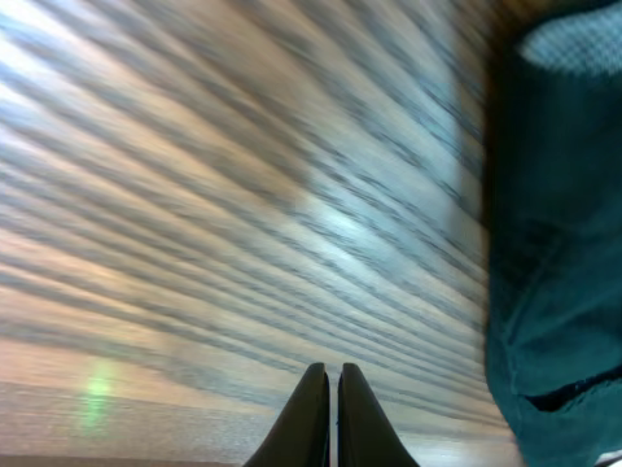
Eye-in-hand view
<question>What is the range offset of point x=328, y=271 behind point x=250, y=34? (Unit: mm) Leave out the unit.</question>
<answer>49</answer>
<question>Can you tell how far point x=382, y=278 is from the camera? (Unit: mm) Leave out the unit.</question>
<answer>123</answer>
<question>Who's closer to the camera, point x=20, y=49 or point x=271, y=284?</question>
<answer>point x=20, y=49</answer>
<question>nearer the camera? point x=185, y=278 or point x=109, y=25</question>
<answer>point x=109, y=25</answer>
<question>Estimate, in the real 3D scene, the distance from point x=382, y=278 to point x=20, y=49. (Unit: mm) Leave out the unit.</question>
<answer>96</answer>
